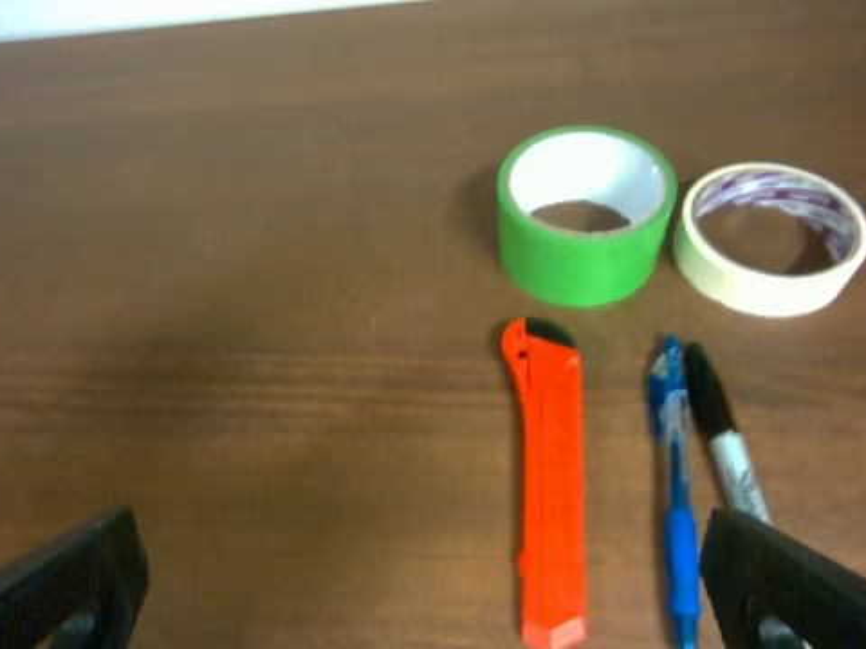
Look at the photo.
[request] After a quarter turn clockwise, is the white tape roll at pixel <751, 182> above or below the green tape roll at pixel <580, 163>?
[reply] Below.
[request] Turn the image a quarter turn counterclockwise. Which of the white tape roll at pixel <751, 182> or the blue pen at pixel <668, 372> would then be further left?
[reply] The white tape roll.
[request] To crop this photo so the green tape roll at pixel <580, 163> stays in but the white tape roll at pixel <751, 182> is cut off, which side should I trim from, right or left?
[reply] Right.
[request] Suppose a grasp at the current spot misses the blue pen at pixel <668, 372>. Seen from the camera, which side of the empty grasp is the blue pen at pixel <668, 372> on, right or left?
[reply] Right.
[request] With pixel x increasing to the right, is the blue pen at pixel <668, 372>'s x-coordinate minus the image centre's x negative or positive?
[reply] Positive.
